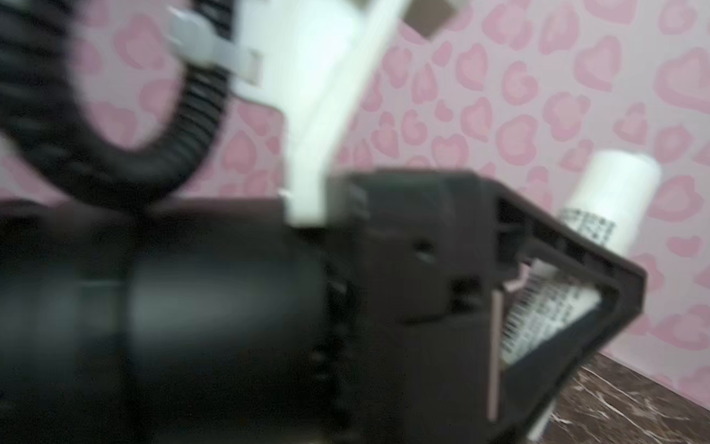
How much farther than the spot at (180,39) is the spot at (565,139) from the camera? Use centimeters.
~44.8cm
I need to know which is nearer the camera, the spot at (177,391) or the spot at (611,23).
the spot at (177,391)
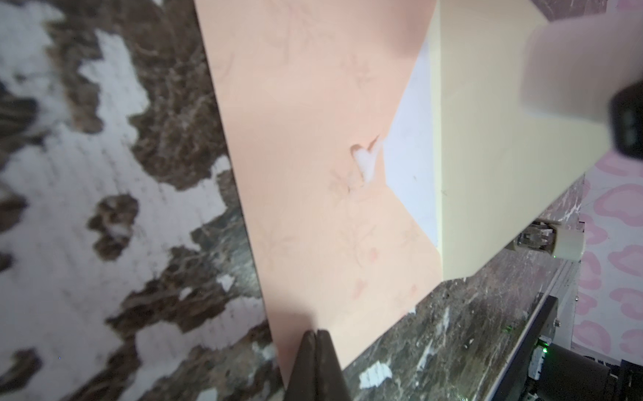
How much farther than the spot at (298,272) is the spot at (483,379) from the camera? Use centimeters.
~14.9cm
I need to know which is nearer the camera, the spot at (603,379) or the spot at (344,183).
the spot at (344,183)
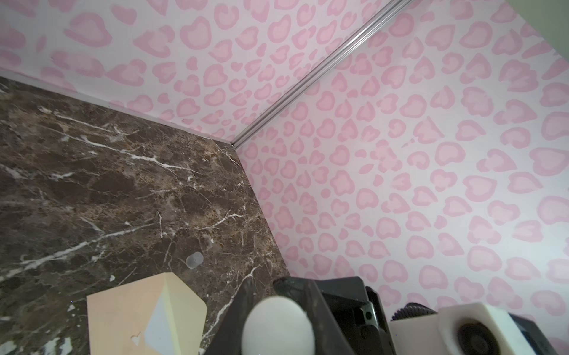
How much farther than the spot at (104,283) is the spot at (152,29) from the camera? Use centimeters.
~10.5cm
